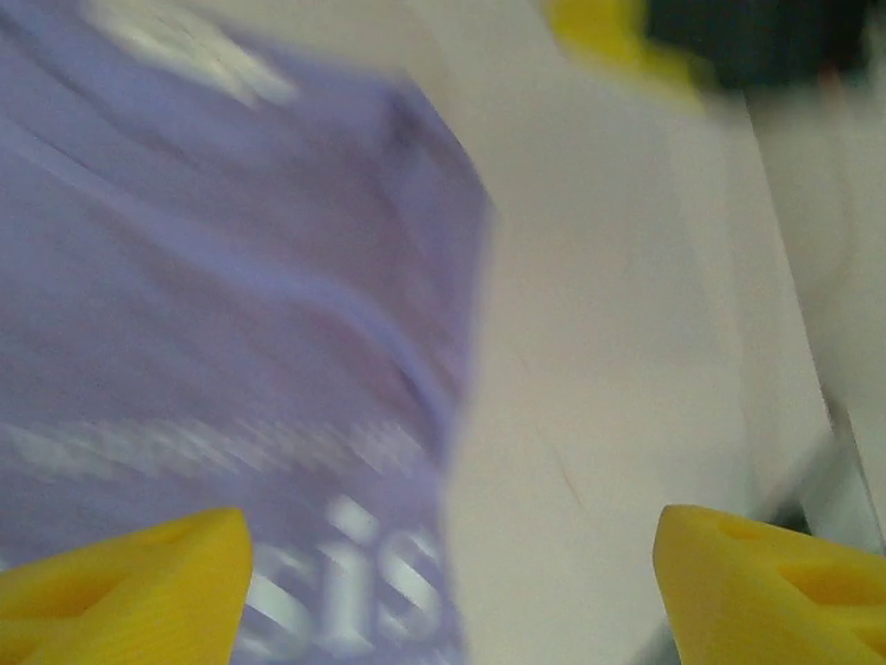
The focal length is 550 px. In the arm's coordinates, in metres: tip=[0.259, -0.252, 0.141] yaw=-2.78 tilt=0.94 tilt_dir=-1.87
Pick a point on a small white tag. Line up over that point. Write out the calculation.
Small white tag: at (164, 35)
Spot straight below the gripper: (222, 501)
Gap right in the picture: about -0.038 m
Gap up in the picture: about 0.168 m
Picture right, in the arm's axes = (cos(yaw), sin(yaw)) = (cos(-2.78), sin(-2.78)) = (-0.935, -0.354)
Picture up, in the arm's axes = (-sin(yaw), cos(yaw)) = (0.354, -0.935)
Move = gap right * picture right + gap up * picture up = -0.038 * (-0.935, -0.354) + 0.168 * (0.354, -0.935) = (0.095, -0.144) m
New position = tip + move = (0.259, -0.252) + (0.095, -0.144) = (0.354, -0.396) m
Distance to move = sqrt(0.095^2 + (-0.144)^2) = 0.173 m
Lined up before moving (within 0.02 m)? 0.173 >= 0.02, so no
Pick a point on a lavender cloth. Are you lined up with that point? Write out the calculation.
Lavender cloth: at (238, 280)
Spot straight below the gripper: (222, 501)
Gap right in the picture: about -0.001 m
Gap up in the picture: about 0.080 m
Picture right, in the arm's axes = (cos(yaw), sin(yaw)) = (cos(-2.78), sin(-2.78)) = (-0.935, -0.354)
Picture up, in the arm's axes = (-sin(yaw), cos(yaw)) = (0.354, -0.935)
Move = gap right * picture right + gap up * picture up = -0.001 * (-0.935, -0.354) + 0.080 * (0.354, -0.935) = (0.029, -0.074) m
New position = tip + move = (0.259, -0.252) + (0.029, -0.074) = (0.288, -0.326) m
Distance to move = sqrt(0.029^2 + (-0.074)^2) = 0.079 m
Lined up (within 0.02 m)? 0.079 >= 0.02, so no
